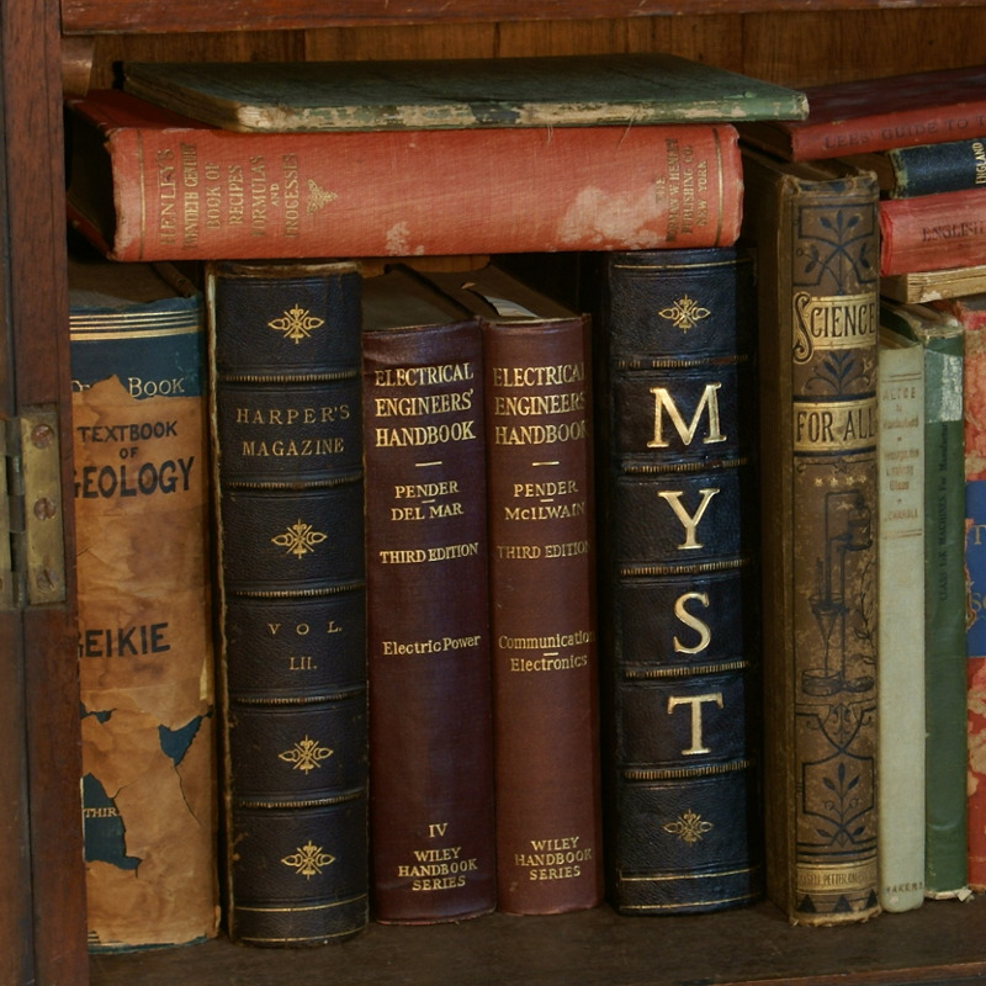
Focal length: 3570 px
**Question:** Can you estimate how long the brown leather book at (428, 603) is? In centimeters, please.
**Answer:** Best guess, 22.7 centimeters.

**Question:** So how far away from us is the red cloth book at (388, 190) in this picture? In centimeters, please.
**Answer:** I'd estimate 118.8 centimeters.

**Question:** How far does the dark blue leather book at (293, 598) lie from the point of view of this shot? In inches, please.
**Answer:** 48.2 inches.

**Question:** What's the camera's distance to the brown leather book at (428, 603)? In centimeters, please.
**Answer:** Its depth is about 124.8 centimeters.

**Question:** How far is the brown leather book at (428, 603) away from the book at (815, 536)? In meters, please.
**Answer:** About 0.137 meters apart.

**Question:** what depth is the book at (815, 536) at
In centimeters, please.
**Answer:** Looks like 123.8 centimeters.

